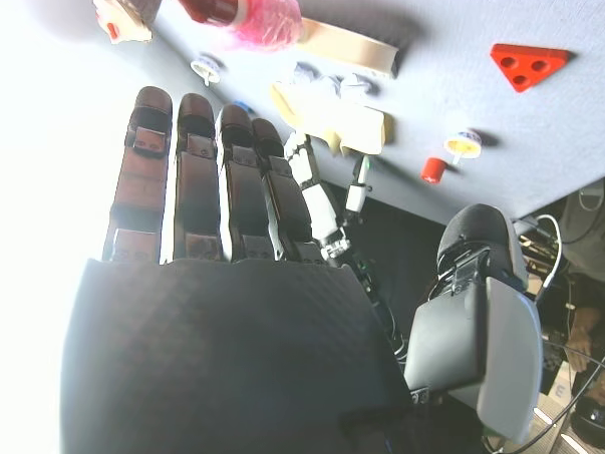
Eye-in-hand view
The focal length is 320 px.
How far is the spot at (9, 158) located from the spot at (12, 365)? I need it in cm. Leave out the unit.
32.7
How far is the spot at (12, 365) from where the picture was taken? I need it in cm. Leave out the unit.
47.9
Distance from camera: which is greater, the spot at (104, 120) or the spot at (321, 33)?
spot at (104, 120)
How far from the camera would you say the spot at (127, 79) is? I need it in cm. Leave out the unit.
49.2
